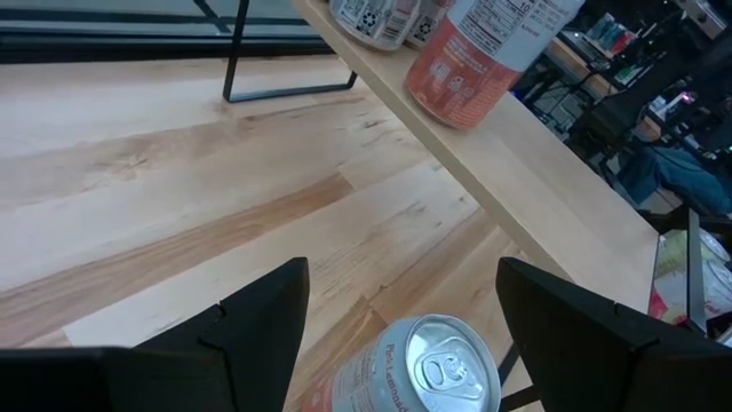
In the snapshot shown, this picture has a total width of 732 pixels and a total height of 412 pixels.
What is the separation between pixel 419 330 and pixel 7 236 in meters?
0.26

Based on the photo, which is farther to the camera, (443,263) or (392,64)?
(443,263)

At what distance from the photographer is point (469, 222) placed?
477mm

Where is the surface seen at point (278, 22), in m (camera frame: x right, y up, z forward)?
(-0.122, 0.246, 0.493)

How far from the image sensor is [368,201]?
1.346 feet

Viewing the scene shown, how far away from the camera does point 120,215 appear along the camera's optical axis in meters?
0.27

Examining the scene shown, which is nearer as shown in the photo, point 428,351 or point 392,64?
point 428,351

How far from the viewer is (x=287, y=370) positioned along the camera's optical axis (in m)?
0.09

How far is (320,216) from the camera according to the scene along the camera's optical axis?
0.36 metres

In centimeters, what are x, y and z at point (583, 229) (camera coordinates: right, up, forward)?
(16.5, -1.8, 28.4)

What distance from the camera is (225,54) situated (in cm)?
44.2

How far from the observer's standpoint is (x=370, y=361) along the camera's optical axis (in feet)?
0.58

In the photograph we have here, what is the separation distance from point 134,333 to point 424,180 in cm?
35.8

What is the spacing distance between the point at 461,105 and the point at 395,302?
0.608 ft

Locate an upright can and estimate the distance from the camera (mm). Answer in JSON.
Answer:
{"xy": [423, 366], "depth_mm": 165}

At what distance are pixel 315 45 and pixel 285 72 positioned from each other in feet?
0.24

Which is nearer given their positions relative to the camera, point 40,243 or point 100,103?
point 40,243

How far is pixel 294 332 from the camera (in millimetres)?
91
